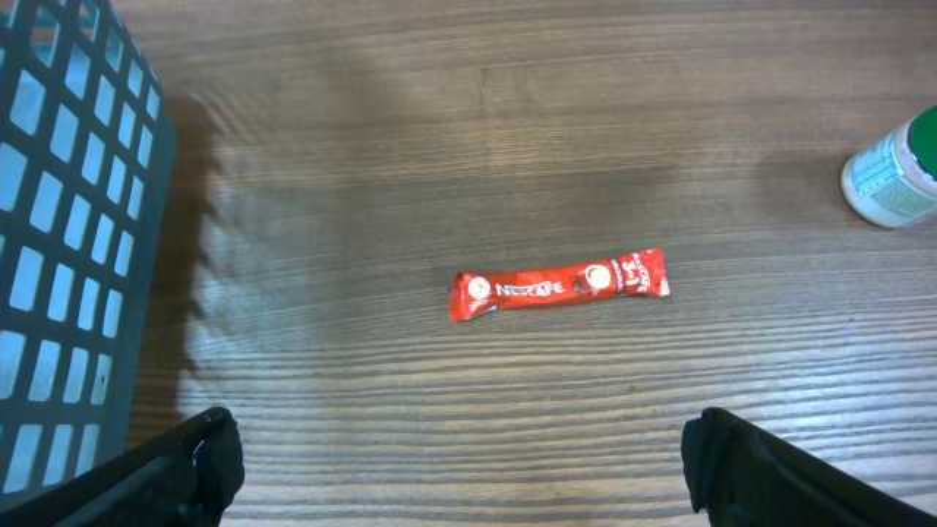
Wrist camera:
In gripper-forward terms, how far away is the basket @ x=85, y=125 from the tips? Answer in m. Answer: 0.177
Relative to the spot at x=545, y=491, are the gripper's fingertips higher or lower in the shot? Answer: higher
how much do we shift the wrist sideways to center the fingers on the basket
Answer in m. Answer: left by 0.197
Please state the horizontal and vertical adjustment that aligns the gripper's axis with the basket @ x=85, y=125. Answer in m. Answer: left by 0.197 / up by 0.031
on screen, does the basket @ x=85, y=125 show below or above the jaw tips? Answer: above
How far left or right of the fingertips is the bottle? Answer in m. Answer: right by 0.295
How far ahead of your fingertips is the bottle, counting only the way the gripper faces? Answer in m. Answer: 0.251
